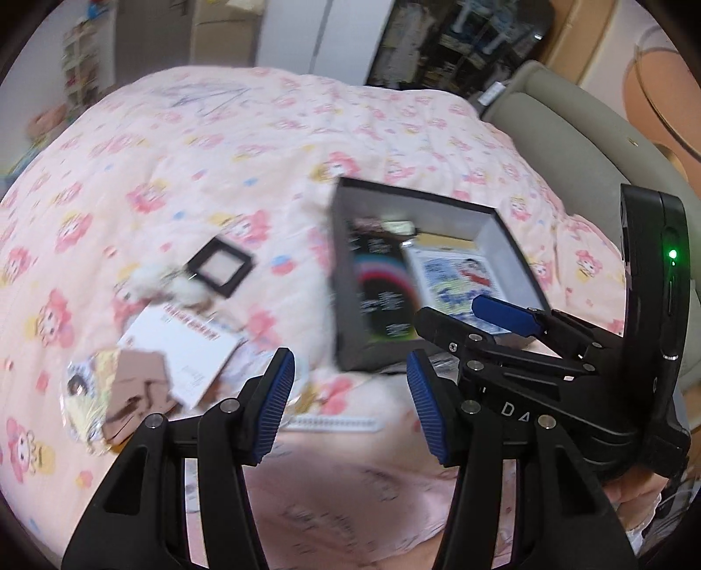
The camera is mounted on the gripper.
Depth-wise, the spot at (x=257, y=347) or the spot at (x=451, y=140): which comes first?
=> The spot at (x=257, y=347)
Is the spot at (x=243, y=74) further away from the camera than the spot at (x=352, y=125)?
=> Yes
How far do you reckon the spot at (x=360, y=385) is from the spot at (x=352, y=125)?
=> 65.7 cm
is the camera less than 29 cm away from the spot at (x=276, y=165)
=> No
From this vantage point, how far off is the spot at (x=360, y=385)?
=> 25.9 cm
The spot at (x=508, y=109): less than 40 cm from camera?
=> No
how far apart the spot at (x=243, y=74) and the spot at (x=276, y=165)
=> 73.3 cm
